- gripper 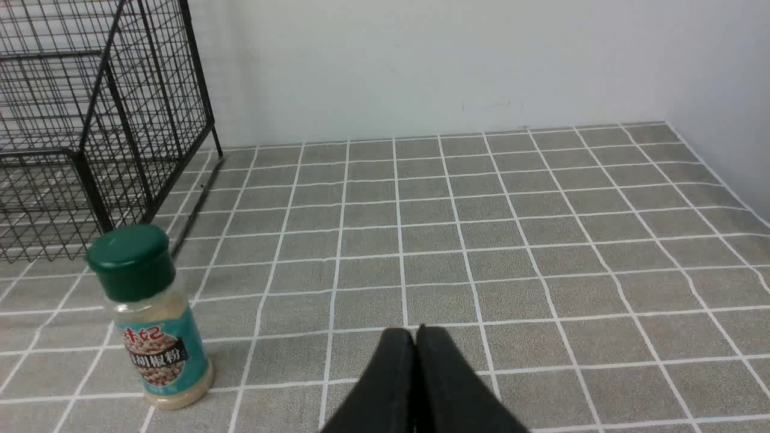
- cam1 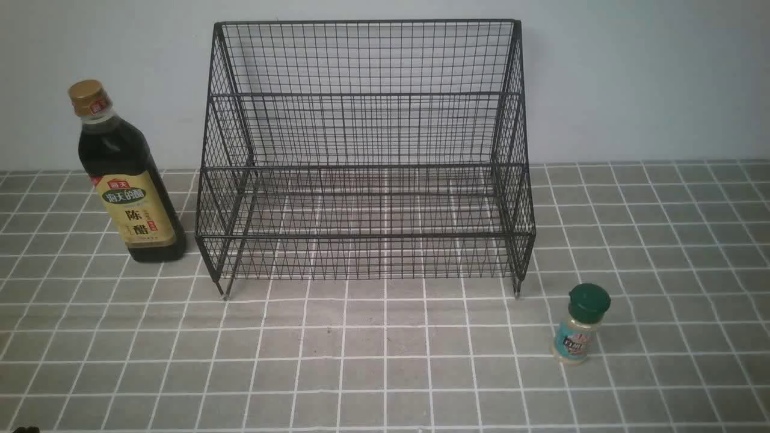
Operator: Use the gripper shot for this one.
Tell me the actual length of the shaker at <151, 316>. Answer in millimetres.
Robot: 104
